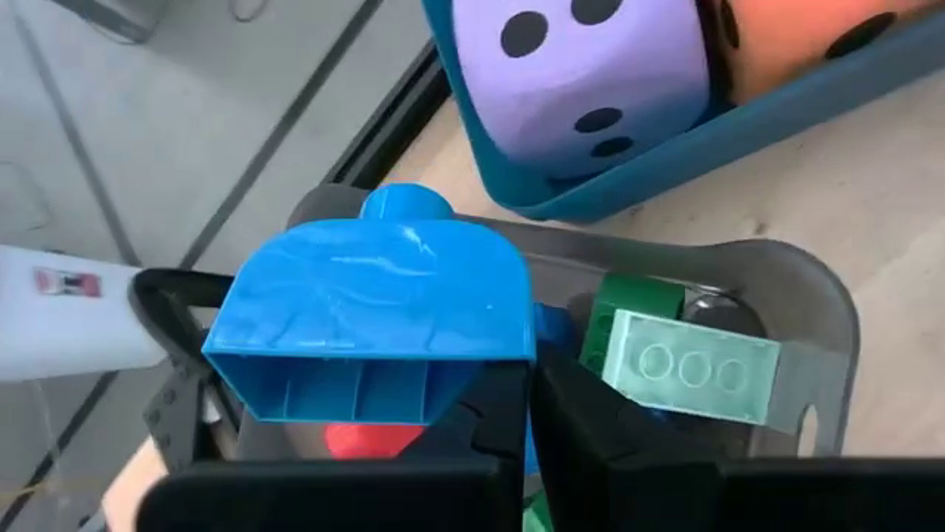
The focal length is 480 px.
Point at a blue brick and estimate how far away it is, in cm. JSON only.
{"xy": [377, 316], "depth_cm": 9.5}
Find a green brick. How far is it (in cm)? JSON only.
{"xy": [693, 367], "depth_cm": 16.6}
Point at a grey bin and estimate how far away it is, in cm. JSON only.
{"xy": [827, 316], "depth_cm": 18.0}
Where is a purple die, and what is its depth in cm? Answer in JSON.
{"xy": [591, 67], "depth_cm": 15.2}
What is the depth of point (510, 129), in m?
0.17
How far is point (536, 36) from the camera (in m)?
0.16
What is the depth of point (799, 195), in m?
0.19
